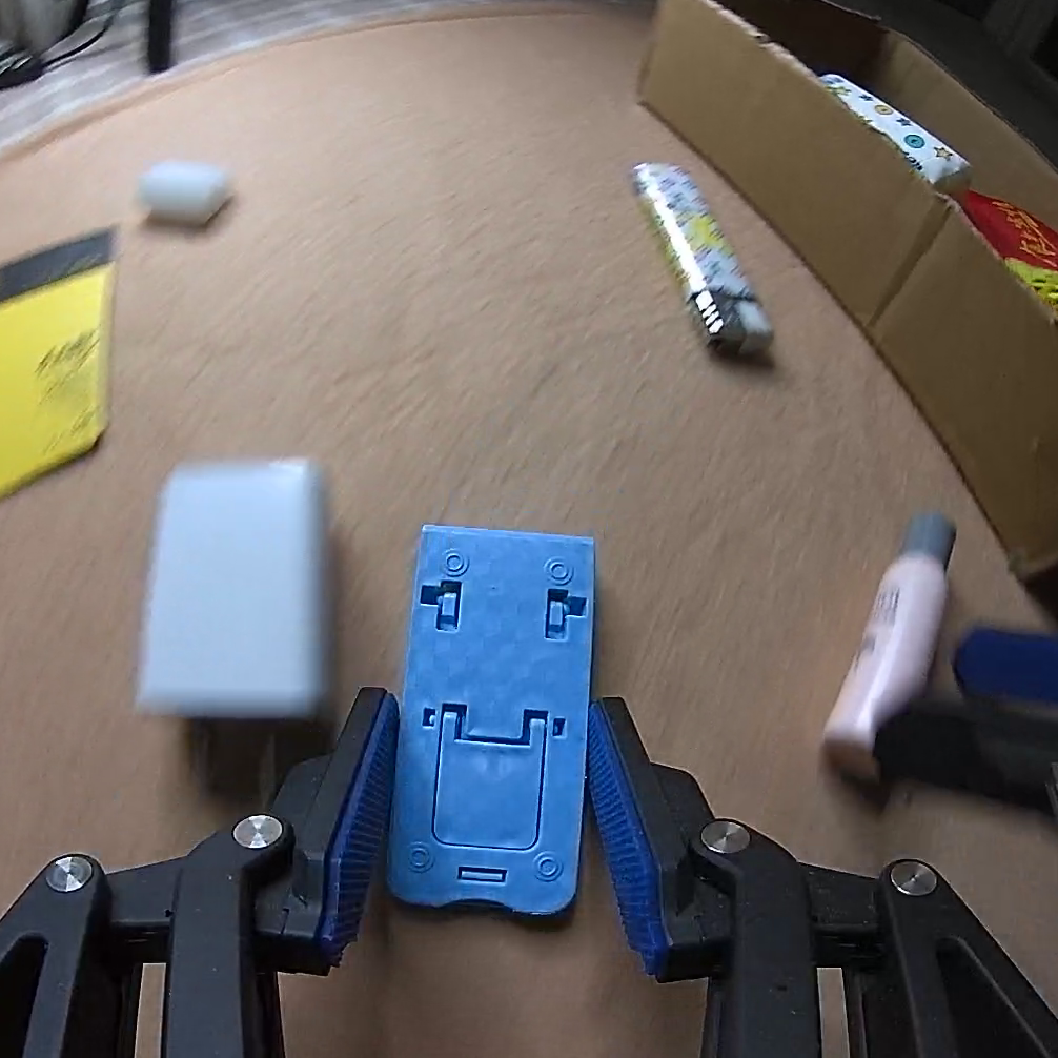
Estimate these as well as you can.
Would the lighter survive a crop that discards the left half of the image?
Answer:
Yes
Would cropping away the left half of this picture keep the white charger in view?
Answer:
No
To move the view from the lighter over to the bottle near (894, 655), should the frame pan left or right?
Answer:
Right
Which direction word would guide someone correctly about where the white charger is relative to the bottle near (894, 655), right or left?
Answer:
Left
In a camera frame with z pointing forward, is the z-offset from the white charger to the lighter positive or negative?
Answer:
Positive
